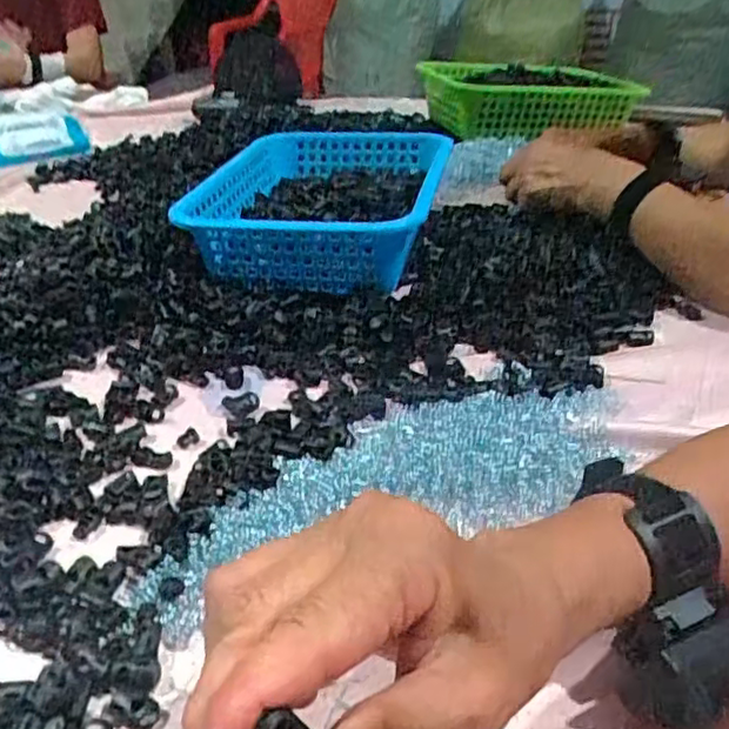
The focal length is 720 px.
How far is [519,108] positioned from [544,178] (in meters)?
0.285

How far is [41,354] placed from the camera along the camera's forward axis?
551 millimetres

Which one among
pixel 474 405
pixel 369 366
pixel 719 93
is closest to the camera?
pixel 474 405

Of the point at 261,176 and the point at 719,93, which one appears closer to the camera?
the point at 261,176

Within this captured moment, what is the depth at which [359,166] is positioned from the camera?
785 millimetres

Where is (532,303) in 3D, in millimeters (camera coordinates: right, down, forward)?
(134, -49, 580)

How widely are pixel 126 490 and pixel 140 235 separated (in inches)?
11.71

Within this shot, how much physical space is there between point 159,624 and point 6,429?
0.631ft

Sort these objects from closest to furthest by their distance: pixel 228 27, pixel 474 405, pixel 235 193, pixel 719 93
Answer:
pixel 474 405 → pixel 235 193 → pixel 719 93 → pixel 228 27

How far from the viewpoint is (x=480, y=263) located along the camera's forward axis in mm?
610

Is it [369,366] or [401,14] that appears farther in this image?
[401,14]

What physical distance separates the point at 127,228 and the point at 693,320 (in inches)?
19.24

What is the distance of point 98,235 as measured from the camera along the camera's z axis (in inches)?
25.11

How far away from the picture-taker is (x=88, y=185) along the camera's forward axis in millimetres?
923

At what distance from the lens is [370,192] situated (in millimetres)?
724

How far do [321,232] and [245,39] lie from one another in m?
1.661

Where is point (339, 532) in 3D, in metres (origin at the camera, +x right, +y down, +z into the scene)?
(-0.008, 0.052, 0.224)

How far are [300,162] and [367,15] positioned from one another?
1.532 metres

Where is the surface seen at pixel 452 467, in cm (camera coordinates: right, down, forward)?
(5.1, 6.0, 42.1)

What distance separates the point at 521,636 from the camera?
227mm

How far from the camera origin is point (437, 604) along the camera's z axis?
20.8cm

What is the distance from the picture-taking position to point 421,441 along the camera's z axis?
1.452ft

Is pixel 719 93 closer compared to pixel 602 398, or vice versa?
pixel 602 398
